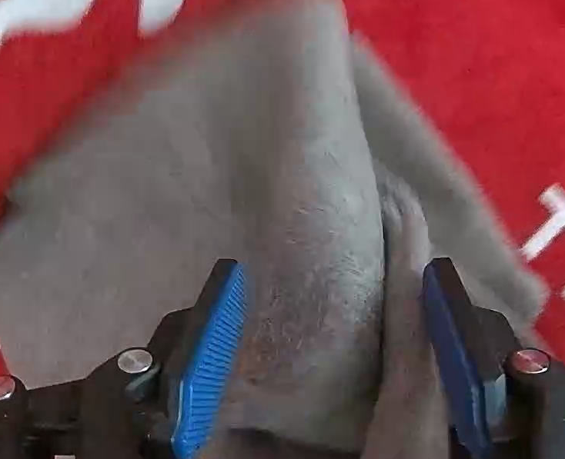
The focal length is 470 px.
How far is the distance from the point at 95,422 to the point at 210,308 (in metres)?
0.04

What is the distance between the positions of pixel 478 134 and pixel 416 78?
0.04m

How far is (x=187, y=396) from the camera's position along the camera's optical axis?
8.1 centimetres

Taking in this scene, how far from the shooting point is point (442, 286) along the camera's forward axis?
105mm

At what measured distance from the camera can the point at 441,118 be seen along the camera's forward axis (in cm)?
21.5

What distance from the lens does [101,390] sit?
7.9 cm

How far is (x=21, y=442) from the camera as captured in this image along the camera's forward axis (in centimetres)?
6.8

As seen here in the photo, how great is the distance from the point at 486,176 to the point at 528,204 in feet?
0.08

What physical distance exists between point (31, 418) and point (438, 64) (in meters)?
0.23

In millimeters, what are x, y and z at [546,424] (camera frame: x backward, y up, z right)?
(-63, -33, 40)

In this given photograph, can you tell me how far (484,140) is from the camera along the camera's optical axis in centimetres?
20.9

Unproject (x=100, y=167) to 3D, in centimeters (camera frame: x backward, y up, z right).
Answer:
(-21.9, 2.7, -8.8)

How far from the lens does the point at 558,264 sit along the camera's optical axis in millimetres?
191

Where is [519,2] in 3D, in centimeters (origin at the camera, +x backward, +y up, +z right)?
(-21.5, 12.0, 12.9)

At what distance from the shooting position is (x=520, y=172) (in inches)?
7.94

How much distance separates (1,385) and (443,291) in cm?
9.5

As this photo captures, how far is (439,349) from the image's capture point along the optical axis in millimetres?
99
